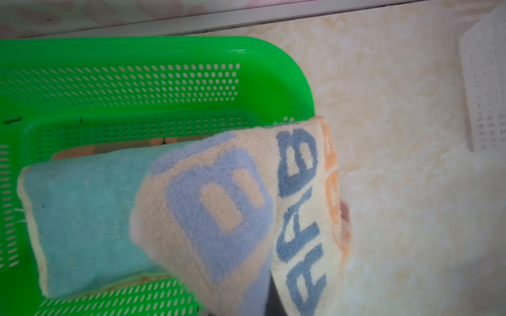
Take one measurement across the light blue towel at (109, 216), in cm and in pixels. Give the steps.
Physical size ≈ 13.7 cm
Opposite edges: (100, 154), (120, 280)
Size in the image = √((120 − 100)² + (280 − 154)²) = 128 px
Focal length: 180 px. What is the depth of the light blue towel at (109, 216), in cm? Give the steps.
Depth = focal length × physical size / size in the image = 180 × 13.7 / 128 = 19.3 cm
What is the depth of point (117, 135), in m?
0.236
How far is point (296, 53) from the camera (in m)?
0.269
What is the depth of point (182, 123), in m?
0.244
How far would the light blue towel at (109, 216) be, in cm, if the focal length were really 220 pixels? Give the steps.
Depth = focal length × physical size / size in the image = 220 × 13.7 / 128 = 23.5 cm
